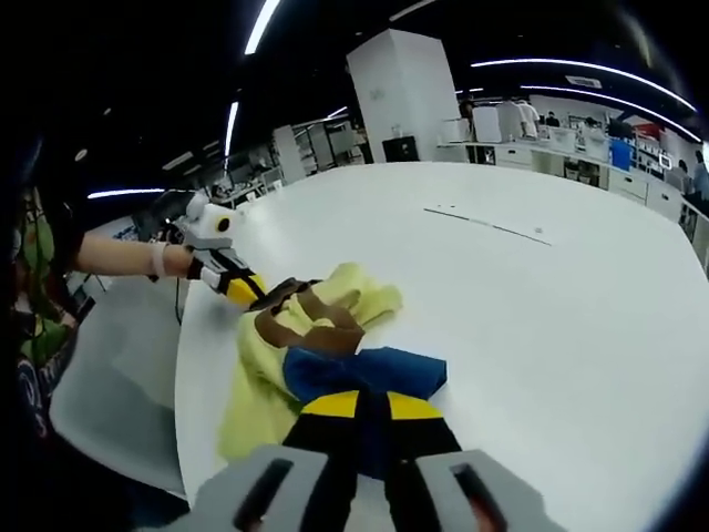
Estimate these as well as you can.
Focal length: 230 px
the point at <348, 419> range from camera: 8.2 cm
farther target (the point at <215, 336>, the white counter seen at <553, 321>): the point at <215, 336>
the point at <528, 325> z-depth: 18.8 cm
camera-to-point at <522, 294> distance: 22.2 cm
larger camera distance the point at <202, 238> or the point at <362, 85>: the point at <362, 85>
the point at <445, 304> camera depth: 24.3 cm
